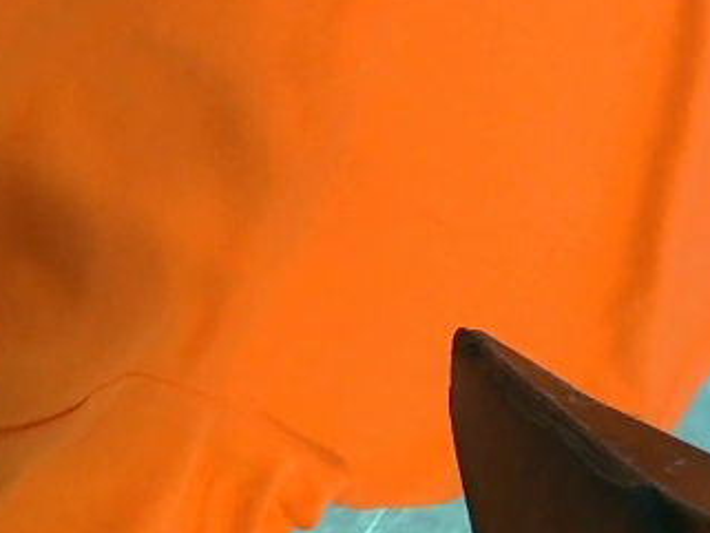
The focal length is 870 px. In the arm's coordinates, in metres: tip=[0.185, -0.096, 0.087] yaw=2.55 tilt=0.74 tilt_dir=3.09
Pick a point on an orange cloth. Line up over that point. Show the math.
Orange cloth: at (242, 51)
Where the gripper would land: (21, 184)
Offset right in the image ≈ 0.063 m
Offset up in the image ≈ 0.019 m
Image right, in the arm's axes = (cos(yaw), sin(yaw)) = (cos(2.55), sin(2.55)) = (-0.830, 0.558)
Image up, in the arm's axes = (-sin(yaw), cos(yaw)) = (-0.558, -0.830)
Move = offset right × image right + offset up × image up = 0.063 × (-0.830, 0.558) + 0.019 × (-0.558, -0.830) = (-0.063, 0.019) m
Goal = tip + move = (0.185, -0.096) + (-0.063, 0.019) = (0.122, -0.077) m
Length of the move = √((-0.063)² + 0.019²) = 0.066 m
Already lined up (within 0.02 m)? 0.066 ≥ 0.02, so no
